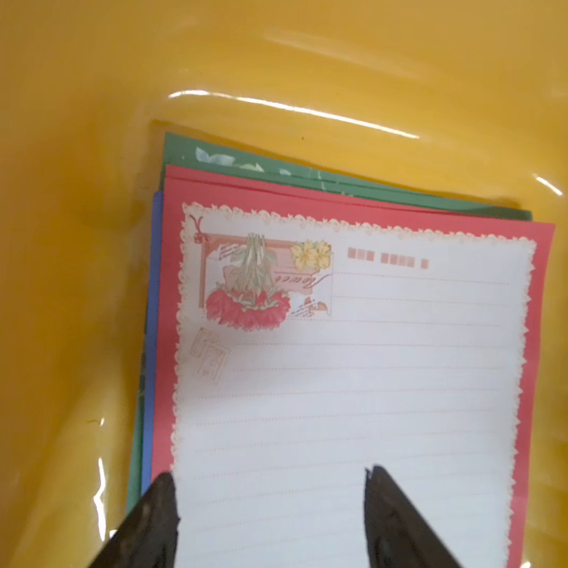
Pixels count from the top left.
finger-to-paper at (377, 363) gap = 7 centimeters
